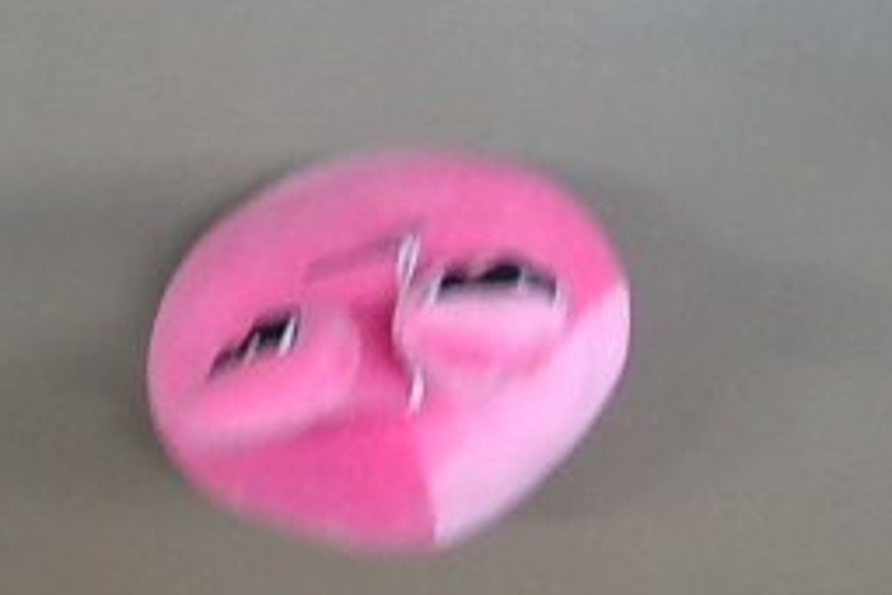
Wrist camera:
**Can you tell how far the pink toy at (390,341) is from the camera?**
I'd estimate 0.443 m.

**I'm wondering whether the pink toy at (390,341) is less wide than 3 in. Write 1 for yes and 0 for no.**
0

